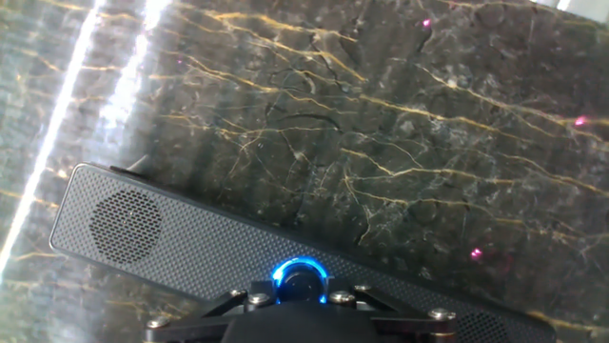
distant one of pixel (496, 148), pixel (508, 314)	pixel (496, 148)
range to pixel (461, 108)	311mm
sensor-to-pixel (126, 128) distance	324mm
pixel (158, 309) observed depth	333mm
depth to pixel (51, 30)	321mm
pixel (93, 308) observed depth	335mm
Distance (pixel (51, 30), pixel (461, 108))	307mm
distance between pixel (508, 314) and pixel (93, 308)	294mm
